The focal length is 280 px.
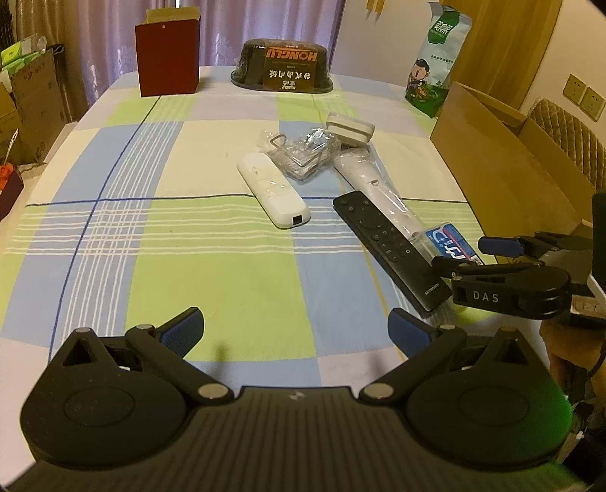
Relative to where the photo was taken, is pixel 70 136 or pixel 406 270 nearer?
pixel 406 270

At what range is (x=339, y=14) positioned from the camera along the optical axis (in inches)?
41.24

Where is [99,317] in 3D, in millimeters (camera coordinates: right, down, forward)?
(-158, 61, 180)

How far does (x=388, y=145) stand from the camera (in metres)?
0.412

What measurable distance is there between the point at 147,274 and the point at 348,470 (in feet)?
0.735

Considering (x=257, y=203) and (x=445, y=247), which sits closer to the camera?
(x=445, y=247)

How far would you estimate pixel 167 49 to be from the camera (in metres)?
0.354

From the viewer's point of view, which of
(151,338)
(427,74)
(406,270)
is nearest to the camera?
(151,338)

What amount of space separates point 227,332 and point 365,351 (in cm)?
10.5

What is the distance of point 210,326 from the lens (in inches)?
7.79

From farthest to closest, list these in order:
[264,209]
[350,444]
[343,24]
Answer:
[343,24], [264,209], [350,444]

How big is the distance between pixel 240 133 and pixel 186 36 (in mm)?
213

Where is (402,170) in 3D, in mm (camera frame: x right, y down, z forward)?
(149, -101, 373)

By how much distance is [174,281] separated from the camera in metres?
0.216

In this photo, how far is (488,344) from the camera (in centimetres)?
7.4

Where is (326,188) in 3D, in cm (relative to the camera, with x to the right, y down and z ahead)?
(3.4, -6.1, 31.9)

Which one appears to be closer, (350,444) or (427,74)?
(350,444)

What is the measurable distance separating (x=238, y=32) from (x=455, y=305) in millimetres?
1490

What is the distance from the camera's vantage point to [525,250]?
19.7cm

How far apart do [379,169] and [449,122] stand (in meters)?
0.179

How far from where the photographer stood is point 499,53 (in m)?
0.549

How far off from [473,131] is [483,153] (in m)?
0.043

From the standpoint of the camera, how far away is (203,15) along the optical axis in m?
1.000
